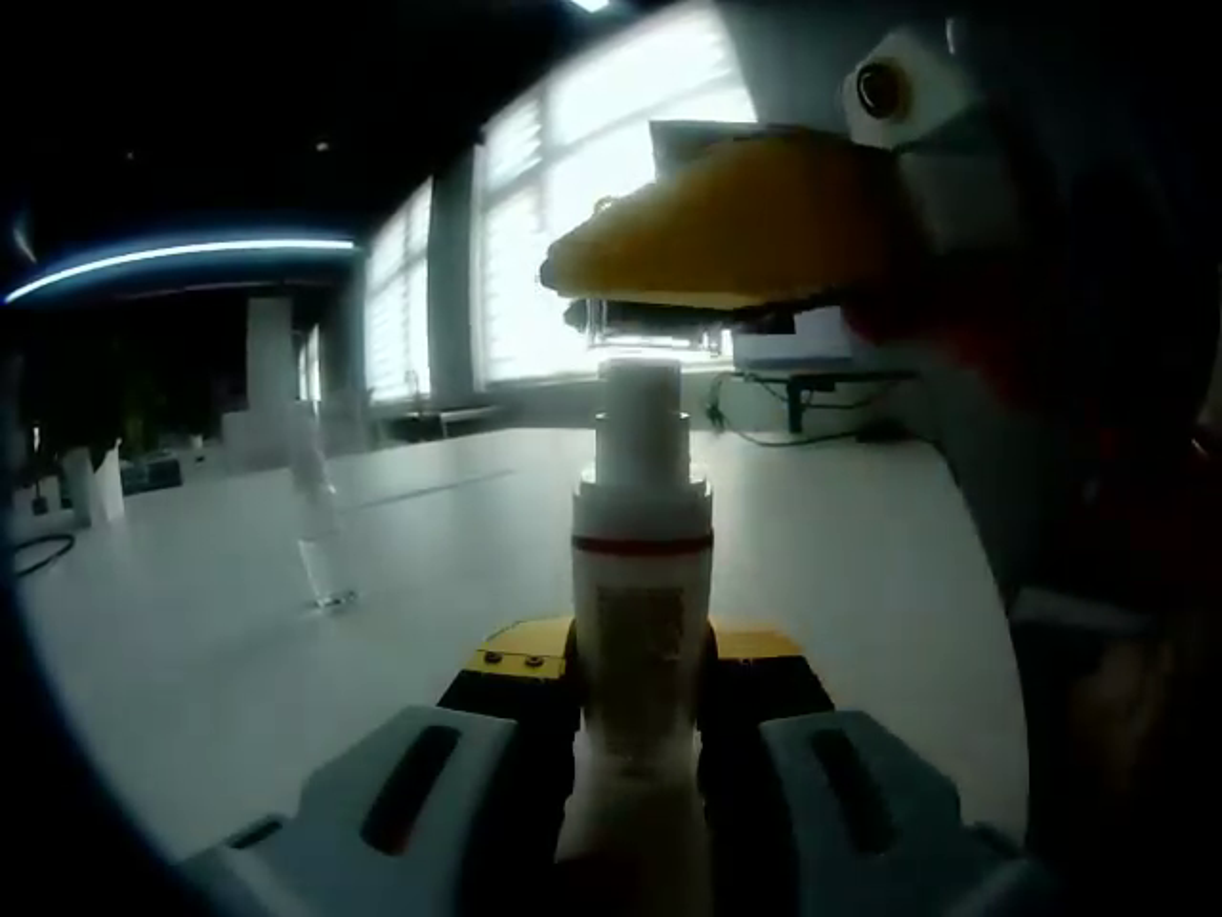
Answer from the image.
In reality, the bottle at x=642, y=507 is 1.1 inches wide.
